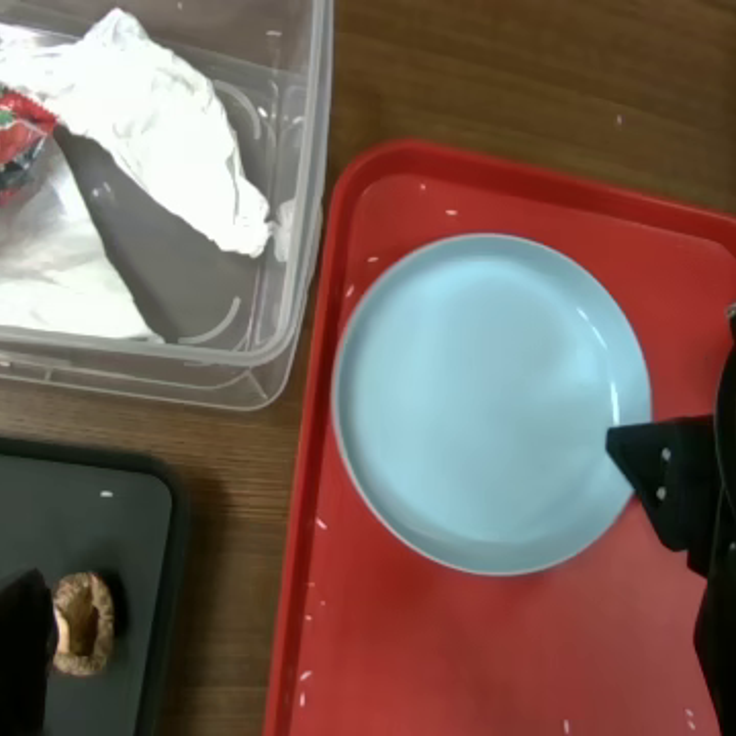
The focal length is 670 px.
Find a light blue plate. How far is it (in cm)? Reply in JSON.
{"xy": [491, 375], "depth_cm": 37.8}
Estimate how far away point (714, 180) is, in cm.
44.3
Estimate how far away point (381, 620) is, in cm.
34.7
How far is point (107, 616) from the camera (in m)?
0.302
